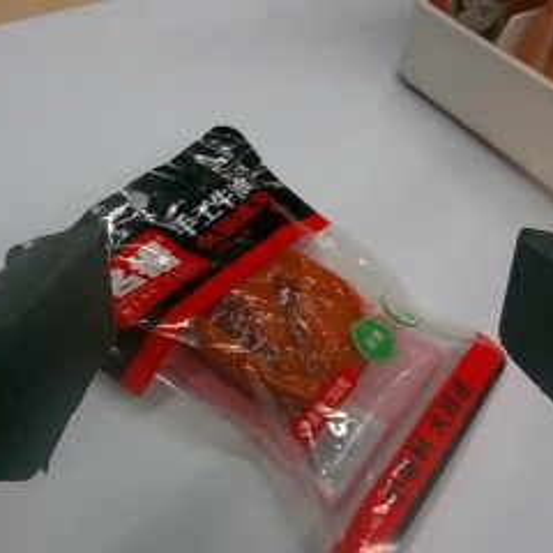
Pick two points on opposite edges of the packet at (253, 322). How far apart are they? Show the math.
Actual span: about 15.4 cm
Endpoints: (105, 200), (437, 475)
Apparent span = sqrt((437 - 105)^2 + (475 - 200)^2) = 431 px
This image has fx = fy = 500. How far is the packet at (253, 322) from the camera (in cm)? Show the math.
Distance from the camera = focal length * actual span / apparent span = 500 * 15.4 / 431 = 17.9 cm
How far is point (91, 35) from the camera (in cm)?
28.5
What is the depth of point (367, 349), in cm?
17.0
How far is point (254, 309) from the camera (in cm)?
17.1
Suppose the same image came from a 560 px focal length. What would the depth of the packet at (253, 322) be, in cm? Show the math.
Distance from the camera = focal length * actual span / apparent span = 560 * 15.4 / 431 = 20.0 cm
